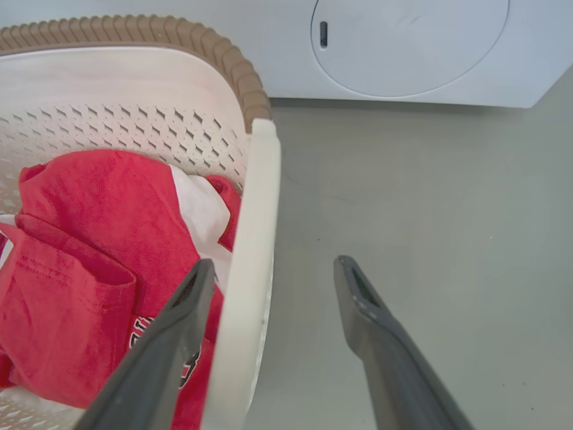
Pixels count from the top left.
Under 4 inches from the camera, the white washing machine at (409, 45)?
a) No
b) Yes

a

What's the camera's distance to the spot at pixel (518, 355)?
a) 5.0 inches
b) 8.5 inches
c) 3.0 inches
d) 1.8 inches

b

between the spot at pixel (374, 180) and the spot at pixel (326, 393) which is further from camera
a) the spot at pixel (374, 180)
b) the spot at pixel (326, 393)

a

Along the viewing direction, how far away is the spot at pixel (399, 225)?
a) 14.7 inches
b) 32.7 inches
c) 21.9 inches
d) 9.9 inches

d

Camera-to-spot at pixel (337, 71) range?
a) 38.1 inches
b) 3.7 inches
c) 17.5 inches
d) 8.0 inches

d

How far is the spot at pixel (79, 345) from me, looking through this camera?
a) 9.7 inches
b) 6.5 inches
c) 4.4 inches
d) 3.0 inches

b

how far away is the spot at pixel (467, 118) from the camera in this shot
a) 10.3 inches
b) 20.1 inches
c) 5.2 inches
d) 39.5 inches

a

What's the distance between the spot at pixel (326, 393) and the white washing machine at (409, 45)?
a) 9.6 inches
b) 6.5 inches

a

